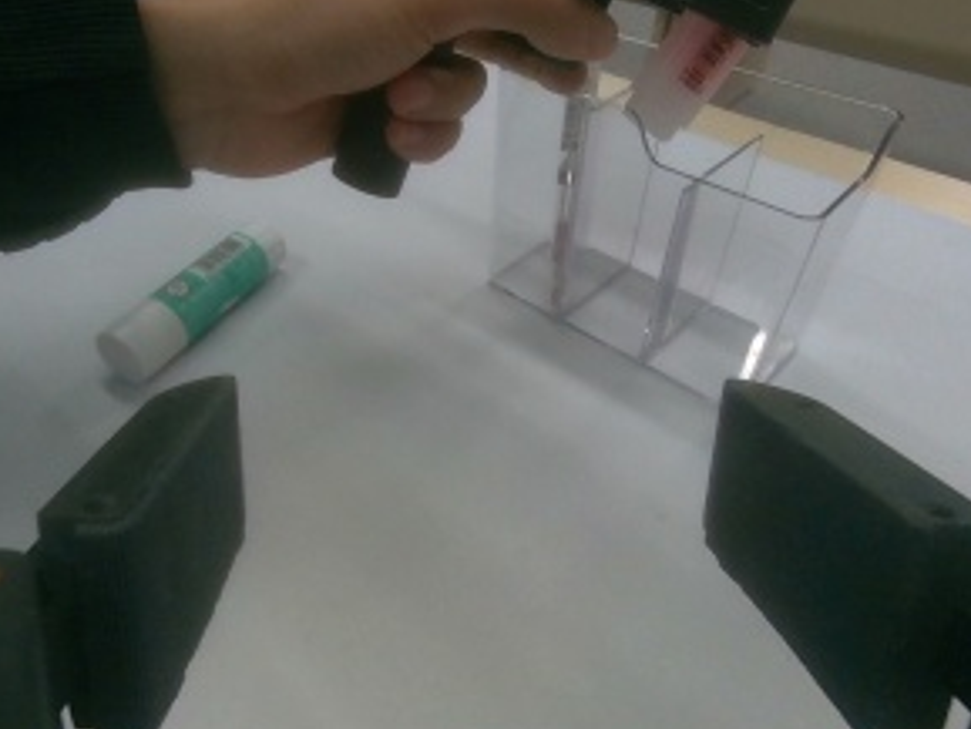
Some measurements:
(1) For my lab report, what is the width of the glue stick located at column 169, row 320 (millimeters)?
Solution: 25 millimeters.
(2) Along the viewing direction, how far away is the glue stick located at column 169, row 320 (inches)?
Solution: 11.6 inches.
